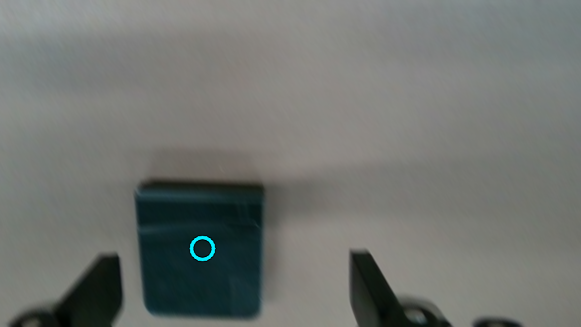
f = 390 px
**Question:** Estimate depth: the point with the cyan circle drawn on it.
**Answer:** roughly 21.4 cm

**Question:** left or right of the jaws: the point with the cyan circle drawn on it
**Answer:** left

